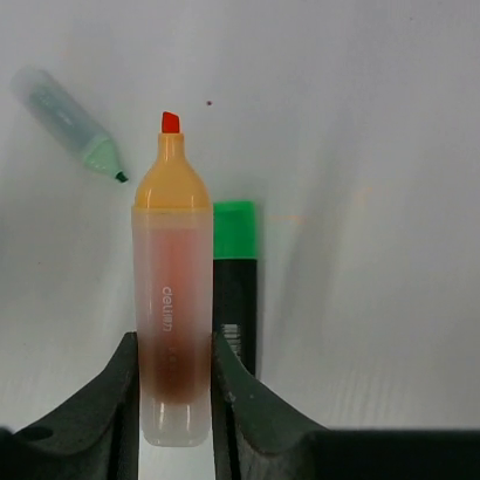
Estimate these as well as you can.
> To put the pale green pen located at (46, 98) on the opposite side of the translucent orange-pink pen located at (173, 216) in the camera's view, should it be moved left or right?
right
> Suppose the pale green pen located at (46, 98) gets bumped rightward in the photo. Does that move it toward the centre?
yes
